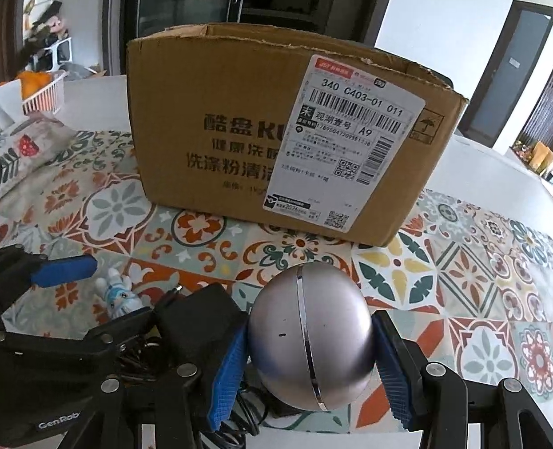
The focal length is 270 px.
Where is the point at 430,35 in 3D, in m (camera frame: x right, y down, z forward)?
(0.700, -0.952, 0.939)

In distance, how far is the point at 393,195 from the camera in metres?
0.19

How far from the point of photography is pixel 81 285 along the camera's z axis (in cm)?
18.0

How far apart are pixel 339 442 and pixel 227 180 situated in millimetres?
201

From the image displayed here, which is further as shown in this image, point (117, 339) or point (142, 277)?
point (142, 277)

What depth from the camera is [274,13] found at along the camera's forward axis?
2.43 meters

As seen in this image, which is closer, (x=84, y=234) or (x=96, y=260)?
(x=96, y=260)

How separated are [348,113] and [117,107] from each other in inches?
17.39

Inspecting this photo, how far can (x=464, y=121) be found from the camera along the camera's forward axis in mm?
2823

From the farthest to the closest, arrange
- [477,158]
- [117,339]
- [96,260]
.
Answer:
[477,158]
[96,260]
[117,339]

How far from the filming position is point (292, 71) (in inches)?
5.63

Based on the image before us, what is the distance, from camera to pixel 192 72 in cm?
15.1

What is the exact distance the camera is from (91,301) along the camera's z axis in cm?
17.3

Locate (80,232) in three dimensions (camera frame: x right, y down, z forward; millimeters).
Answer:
(-191, 3, 216)

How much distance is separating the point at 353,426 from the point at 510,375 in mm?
167

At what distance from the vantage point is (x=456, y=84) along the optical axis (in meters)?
1.08

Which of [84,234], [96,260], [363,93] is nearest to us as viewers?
[363,93]

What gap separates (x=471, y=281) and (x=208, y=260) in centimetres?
25.8

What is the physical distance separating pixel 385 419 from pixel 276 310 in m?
0.12

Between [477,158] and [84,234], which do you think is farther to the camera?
[477,158]

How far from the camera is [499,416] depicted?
0.137 feet

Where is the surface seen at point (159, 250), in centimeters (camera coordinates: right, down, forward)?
(-9.8, 2.0, 21.4)

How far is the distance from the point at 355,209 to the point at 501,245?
0.819 ft
